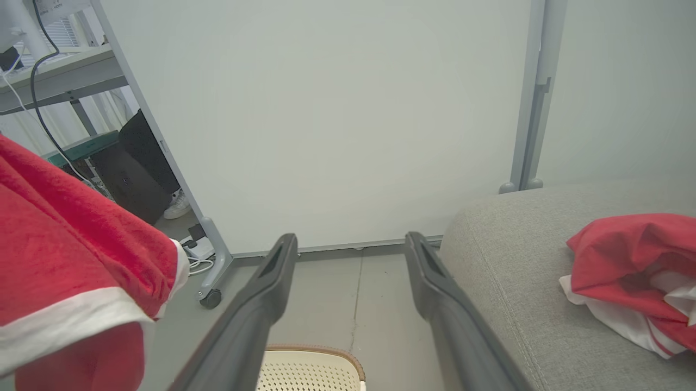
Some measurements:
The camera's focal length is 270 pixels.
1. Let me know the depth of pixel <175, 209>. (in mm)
1559
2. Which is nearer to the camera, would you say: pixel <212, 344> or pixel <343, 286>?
pixel <212, 344>
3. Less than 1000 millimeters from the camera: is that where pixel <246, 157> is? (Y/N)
Y
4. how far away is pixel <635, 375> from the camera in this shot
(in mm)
204
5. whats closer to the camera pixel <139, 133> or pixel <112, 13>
pixel <112, 13>
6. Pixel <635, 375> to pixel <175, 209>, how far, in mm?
1860
